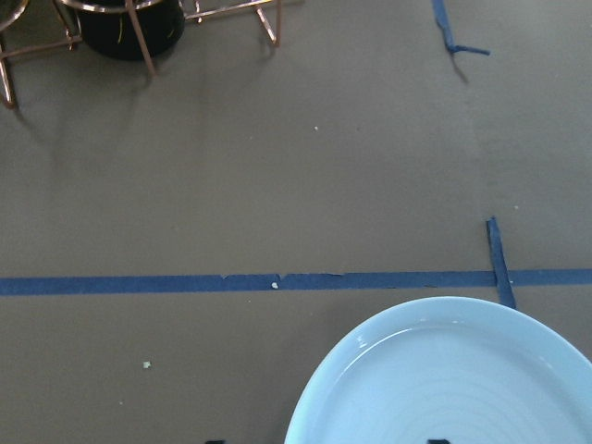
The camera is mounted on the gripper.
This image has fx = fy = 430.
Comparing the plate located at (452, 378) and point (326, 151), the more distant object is point (326, 151).
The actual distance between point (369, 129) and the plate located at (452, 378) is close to 162 mm.
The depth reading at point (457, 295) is 253 mm.
